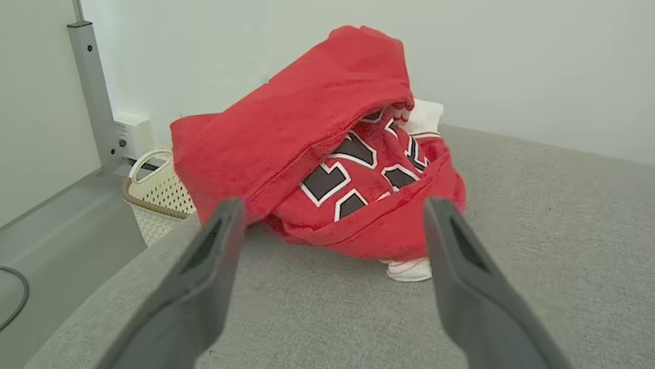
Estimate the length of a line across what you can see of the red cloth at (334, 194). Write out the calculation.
Actual size ≈ 13.8 cm
Edges: (272, 78), (368, 258)
Apparent size = √((368 - 272)² + (258 - 78)²) = 204 px
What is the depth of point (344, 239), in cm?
26.4
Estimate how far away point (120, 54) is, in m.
0.92
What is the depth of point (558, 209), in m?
0.34
